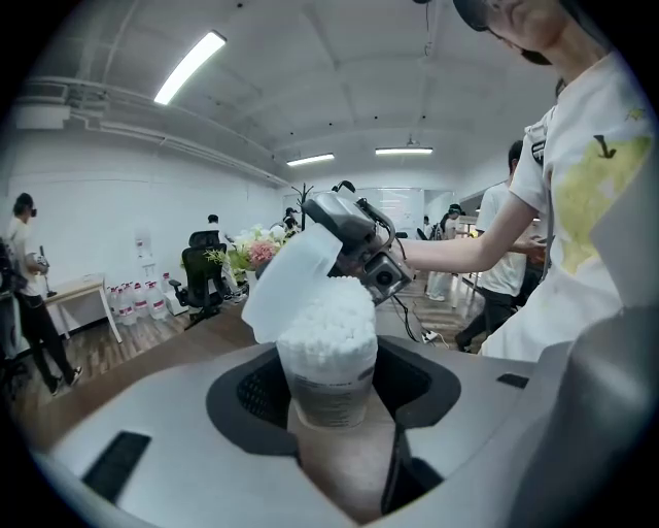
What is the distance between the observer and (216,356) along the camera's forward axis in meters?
0.343

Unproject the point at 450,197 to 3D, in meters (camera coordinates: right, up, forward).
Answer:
(3.233, 1.748, 3.408)

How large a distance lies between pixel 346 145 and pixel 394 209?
2265mm

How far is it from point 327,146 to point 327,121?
1.019m

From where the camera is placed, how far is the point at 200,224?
8.133 ft

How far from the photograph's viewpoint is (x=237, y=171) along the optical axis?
10.429 ft

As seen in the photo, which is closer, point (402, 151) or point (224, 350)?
point (224, 350)

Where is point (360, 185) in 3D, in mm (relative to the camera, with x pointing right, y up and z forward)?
(862, 2188, 4104)

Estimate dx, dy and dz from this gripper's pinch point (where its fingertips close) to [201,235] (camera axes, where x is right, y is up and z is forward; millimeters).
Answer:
(-1207, 301, 1083)

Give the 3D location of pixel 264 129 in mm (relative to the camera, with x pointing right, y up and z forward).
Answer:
(-1576, 3162, 2867)

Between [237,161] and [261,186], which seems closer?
[237,161]

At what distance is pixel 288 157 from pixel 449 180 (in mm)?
4738

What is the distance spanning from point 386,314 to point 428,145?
15.922 ft

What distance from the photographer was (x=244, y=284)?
2607mm

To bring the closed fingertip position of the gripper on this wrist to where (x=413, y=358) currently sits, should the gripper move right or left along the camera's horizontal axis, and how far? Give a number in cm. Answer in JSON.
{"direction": "right", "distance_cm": 4.1}

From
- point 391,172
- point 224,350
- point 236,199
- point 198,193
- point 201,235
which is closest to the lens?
point 224,350

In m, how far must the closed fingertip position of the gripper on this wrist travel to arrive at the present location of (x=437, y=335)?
1.870

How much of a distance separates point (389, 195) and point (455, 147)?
2366 mm

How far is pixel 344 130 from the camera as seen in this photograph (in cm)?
294.7

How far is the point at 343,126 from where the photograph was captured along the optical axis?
292.6cm

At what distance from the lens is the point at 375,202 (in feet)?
13.391

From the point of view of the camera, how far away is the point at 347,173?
4.146 meters

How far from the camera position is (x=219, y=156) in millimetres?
2276

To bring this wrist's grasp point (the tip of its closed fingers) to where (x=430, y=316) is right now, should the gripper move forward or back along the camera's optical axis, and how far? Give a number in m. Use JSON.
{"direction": "forward", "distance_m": 1.693}

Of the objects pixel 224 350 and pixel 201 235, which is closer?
pixel 224 350

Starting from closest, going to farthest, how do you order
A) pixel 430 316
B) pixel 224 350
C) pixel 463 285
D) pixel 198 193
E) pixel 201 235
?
pixel 224 350 → pixel 201 235 → pixel 430 316 → pixel 198 193 → pixel 463 285

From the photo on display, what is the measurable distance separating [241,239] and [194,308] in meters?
1.948
